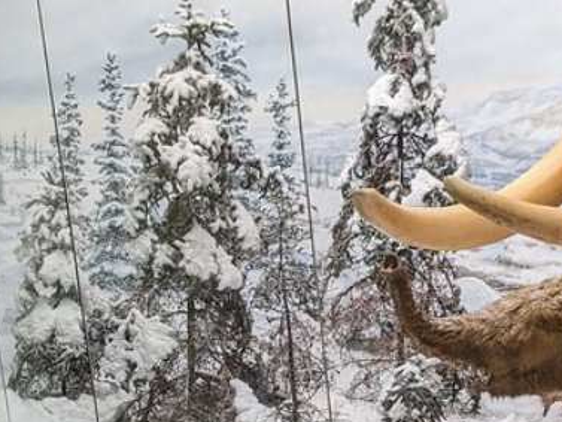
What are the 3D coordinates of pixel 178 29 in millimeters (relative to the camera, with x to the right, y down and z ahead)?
(-251, -442, 3515)

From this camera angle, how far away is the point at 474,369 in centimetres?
259

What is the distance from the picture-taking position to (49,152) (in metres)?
4.31

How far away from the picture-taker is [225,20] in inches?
131

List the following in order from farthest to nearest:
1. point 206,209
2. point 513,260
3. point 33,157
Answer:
point 33,157 > point 206,209 > point 513,260

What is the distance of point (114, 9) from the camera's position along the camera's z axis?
385 cm

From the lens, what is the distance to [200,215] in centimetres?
349

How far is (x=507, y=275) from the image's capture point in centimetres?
247

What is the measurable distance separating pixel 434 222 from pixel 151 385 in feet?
4.69

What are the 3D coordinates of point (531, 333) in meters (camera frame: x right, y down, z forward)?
(0.43, 0.21, 2.43)

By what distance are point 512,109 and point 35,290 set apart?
2528 mm

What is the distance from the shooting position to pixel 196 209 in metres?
3.51

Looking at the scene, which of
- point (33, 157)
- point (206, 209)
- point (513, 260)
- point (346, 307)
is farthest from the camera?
point (33, 157)

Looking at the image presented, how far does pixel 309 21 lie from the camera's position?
300 cm

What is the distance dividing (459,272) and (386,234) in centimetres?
25

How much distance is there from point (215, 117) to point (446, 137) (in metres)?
0.91

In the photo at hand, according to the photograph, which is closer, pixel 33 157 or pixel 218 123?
pixel 218 123

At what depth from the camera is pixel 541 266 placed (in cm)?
238

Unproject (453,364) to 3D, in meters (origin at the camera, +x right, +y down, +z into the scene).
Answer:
(0.32, 0.29, 2.64)

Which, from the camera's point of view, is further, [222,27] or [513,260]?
[222,27]

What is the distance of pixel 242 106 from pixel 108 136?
29.0 inches

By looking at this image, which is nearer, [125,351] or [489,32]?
[489,32]

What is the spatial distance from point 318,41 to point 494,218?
2.33ft
